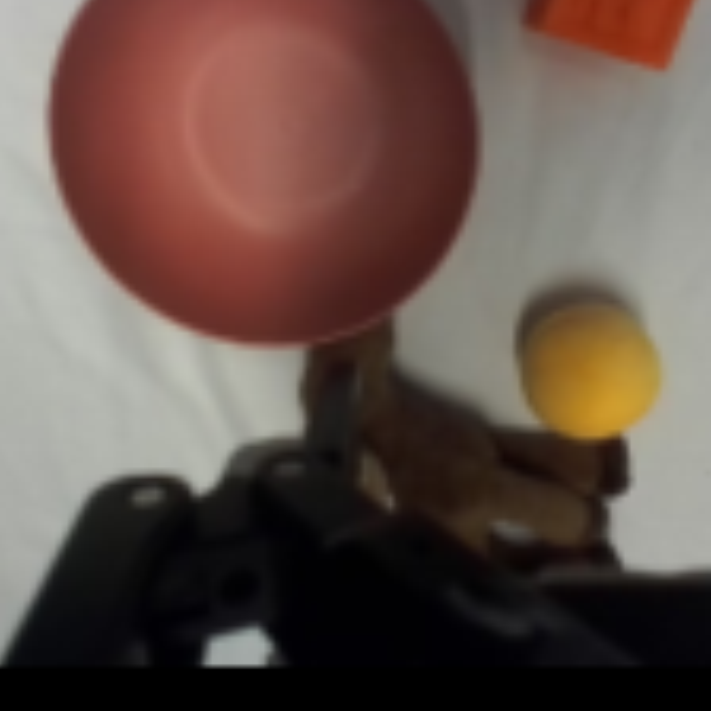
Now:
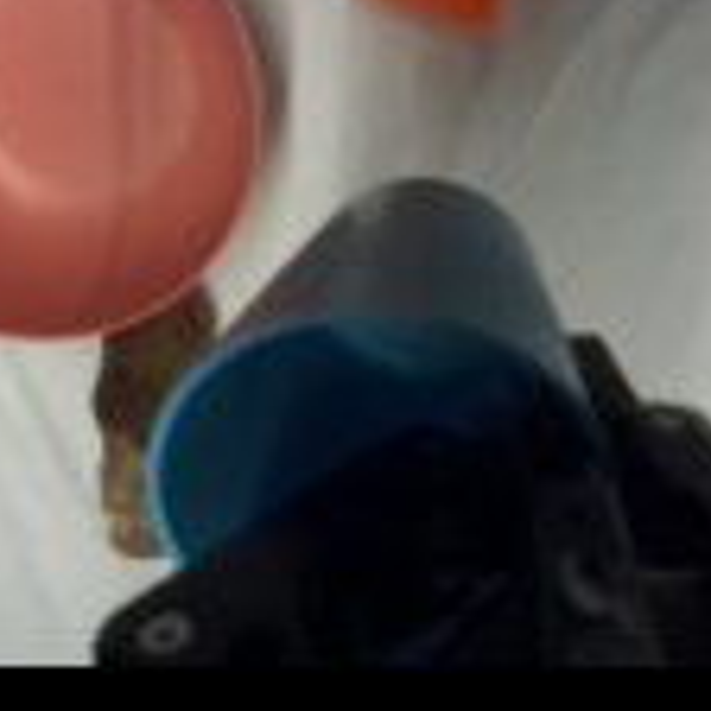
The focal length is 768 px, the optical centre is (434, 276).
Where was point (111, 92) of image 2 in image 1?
[310, 132]
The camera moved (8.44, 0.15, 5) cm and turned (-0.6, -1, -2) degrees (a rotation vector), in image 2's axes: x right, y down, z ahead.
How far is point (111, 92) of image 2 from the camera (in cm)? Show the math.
In image 1: (310, 132)
Lens distortion: small
Without the rotation = (310, 132) rotated by (0.6, 1, 2) degrees = (329, 120)
Shift in x = 329 − 111 = 218 px
Pixels from centre = 329 − 434 = -105 px
Depth = (focal length × move right − pixels from centre × move ahead) ÷ shift = (768 × 8.44 − (-105) × 5) ÷ 218 = (6481.92 − (-525)) ÷ 218 = 7006.92 ÷ 218 = 32.1 cm
